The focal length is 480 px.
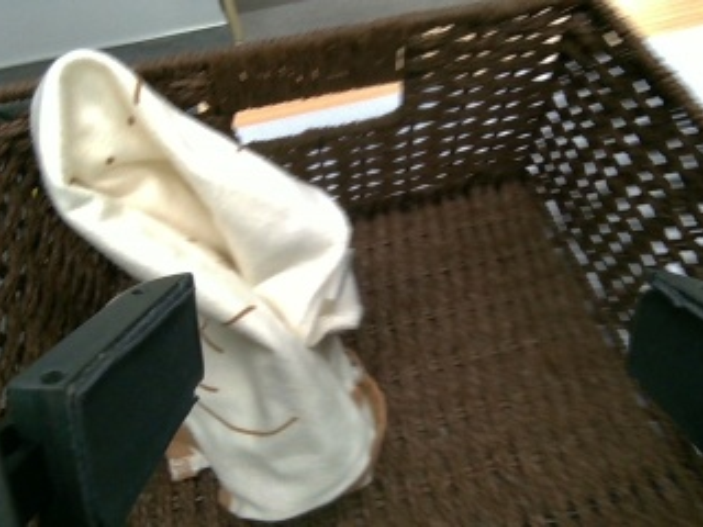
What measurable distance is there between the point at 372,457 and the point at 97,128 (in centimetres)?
15.2

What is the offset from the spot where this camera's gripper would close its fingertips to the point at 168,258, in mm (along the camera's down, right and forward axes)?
(-9, -68, 32)

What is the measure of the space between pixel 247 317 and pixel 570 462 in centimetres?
16.5

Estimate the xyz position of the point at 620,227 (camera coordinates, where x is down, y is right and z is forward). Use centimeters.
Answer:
(-1.7, 12.6, 21.8)

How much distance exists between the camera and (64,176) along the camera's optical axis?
136 millimetres

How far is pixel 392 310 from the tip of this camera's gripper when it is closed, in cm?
14.3

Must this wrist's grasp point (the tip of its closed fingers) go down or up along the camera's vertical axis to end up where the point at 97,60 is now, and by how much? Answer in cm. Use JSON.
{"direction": "up", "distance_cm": 6.6}

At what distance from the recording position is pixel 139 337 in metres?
0.07

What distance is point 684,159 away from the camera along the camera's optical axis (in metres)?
0.17

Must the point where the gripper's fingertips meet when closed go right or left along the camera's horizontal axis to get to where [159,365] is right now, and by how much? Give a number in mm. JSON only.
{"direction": "left", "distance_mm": 44}

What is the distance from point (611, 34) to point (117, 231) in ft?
0.67

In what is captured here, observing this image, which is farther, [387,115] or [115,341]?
[387,115]

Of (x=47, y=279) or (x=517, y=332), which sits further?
(x=517, y=332)

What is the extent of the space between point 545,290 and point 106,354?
0.772 ft

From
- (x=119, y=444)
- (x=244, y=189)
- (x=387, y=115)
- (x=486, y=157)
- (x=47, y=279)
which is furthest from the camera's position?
(x=486, y=157)

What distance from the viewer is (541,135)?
264 mm

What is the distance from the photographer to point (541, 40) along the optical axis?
0.716ft

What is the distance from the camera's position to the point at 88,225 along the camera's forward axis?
13.5cm

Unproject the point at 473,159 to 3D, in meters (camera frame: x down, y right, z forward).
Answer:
(-0.061, 0.072, 0.277)

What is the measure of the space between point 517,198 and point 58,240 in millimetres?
244

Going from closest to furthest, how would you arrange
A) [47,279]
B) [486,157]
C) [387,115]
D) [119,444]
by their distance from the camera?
1. [119,444]
2. [47,279]
3. [387,115]
4. [486,157]

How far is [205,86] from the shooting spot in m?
0.20

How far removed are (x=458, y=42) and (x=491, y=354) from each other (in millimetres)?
149

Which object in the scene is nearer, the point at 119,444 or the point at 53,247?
the point at 119,444

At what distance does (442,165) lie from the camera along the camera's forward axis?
10.83 inches

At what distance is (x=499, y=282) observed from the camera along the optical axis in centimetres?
26.0

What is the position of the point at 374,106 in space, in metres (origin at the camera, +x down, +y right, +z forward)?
(-0.115, 0.017, 0.348)
